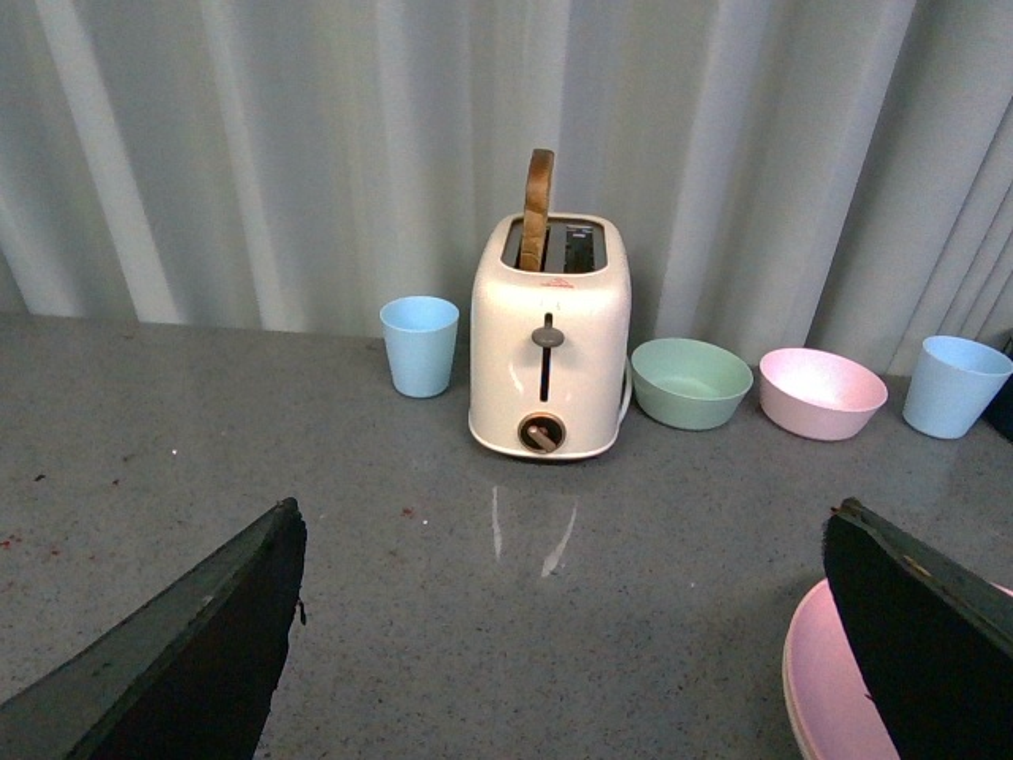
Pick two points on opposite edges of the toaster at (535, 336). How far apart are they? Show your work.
Physical size ≈ 12.3 cm
Edge pixels: (470, 336), (627, 336)
Size in pixels = 627 − 470 = 157 px
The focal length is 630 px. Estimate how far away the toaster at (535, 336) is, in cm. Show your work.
Distance from the camera = focal length × physical size / size in pixels = 630 × 12.3 / 157 = 49.4 cm
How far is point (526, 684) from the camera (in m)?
0.37
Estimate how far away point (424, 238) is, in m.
0.68
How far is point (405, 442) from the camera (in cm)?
58.0
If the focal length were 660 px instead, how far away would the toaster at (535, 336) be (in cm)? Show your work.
Distance from the camera = focal length × physical size / size in pixels = 660 × 12.3 / 157 = 51.7 cm
